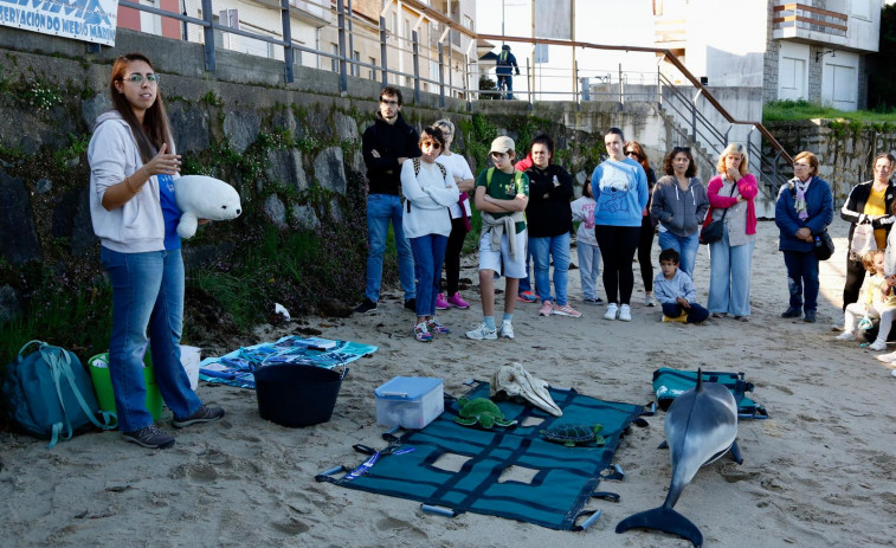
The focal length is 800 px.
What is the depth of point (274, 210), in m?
7.564
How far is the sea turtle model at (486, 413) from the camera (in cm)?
436.9
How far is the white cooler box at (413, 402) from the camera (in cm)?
426.2
